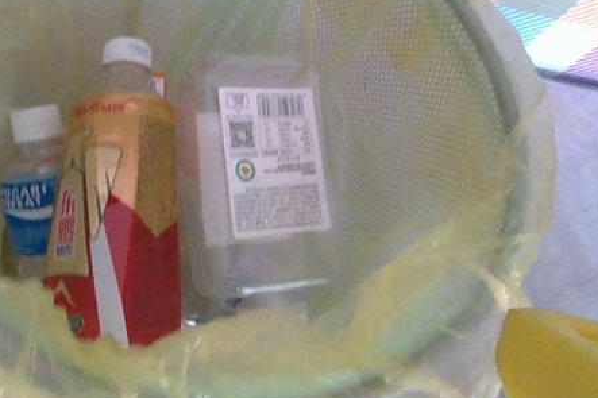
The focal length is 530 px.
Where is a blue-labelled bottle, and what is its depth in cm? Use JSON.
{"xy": [29, 182], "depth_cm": 32.1}
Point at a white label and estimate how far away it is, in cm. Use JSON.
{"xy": [276, 170], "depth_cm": 30.0}
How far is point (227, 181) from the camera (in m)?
0.290
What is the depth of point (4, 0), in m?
0.257
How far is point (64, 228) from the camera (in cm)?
27.5
